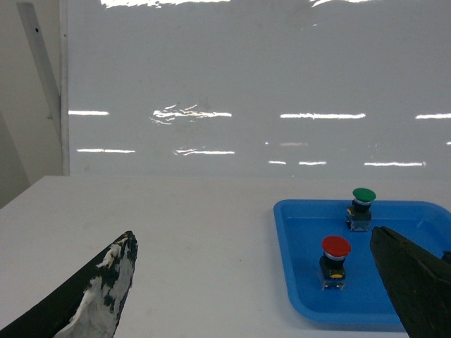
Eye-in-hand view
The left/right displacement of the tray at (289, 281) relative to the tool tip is 7.3 cm right.
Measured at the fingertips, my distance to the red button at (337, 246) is 32.5 cm.
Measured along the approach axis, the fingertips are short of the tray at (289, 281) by 18.8 cm.
